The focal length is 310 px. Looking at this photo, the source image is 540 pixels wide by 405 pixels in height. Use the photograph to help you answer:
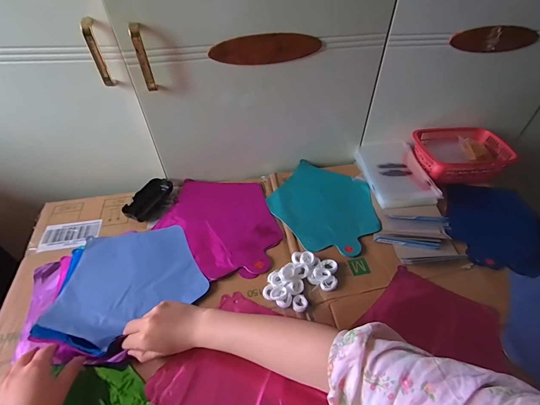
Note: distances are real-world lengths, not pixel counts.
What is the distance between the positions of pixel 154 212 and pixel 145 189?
0.06m

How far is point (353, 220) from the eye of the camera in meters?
0.64

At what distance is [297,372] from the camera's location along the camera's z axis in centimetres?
35.9

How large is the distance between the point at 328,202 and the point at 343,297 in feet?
0.77

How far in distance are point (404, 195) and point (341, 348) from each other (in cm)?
44.4

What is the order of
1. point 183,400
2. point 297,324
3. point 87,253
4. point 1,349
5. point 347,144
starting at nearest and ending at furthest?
point 297,324 → point 183,400 → point 1,349 → point 87,253 → point 347,144

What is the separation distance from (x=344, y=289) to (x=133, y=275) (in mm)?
368

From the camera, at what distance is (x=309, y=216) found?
2.135 ft

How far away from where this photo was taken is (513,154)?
0.72 meters

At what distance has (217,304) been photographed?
1.697 ft

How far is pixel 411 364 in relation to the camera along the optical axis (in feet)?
0.92

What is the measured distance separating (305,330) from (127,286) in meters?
0.33

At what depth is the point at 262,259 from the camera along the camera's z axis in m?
0.57

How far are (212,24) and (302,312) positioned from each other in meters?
0.82

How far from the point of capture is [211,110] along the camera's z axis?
2.263ft

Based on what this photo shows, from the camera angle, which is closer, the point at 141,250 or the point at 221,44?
the point at 221,44

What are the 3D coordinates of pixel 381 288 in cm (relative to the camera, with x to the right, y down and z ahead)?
(20.0, 15.3, 53.9)

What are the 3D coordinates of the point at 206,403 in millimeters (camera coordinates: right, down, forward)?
(-85, 272, 427)

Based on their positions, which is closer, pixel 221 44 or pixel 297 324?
pixel 297 324

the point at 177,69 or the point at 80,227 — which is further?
the point at 80,227

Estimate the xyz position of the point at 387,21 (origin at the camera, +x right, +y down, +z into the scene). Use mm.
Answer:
(227, -349, 581)

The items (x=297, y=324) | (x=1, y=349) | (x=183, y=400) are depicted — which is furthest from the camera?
(x=1, y=349)

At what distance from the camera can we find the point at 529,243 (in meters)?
0.80
